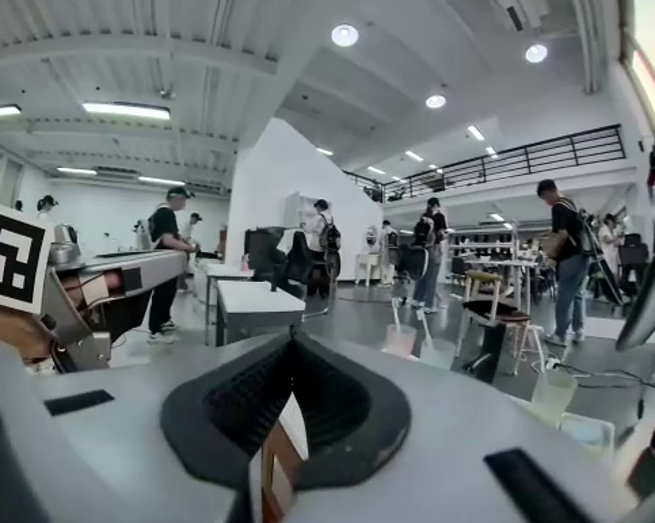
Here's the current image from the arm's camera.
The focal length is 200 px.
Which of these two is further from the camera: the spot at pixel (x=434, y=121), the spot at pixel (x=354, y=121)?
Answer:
spot at pixel (x=354, y=121)
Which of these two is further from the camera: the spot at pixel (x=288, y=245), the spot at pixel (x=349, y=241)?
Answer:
spot at pixel (x=349, y=241)
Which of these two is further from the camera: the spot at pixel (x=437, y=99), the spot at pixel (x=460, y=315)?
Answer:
spot at pixel (x=437, y=99)
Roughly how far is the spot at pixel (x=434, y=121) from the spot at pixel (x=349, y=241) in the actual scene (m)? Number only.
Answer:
5.16
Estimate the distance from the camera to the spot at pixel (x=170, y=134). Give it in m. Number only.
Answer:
2.23
